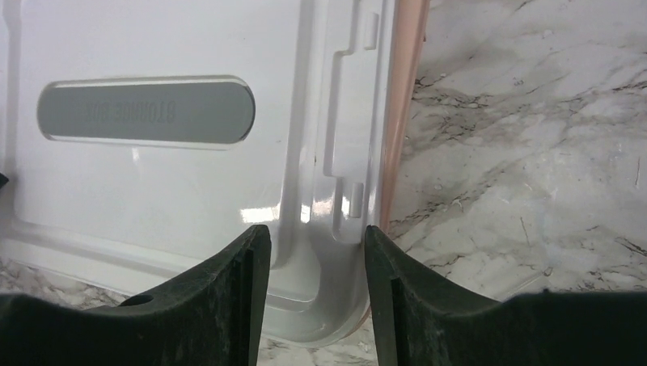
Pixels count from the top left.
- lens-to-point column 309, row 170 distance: 164 millimeters
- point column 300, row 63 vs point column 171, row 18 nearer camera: point column 300, row 63
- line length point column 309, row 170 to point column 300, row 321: 70 millimeters
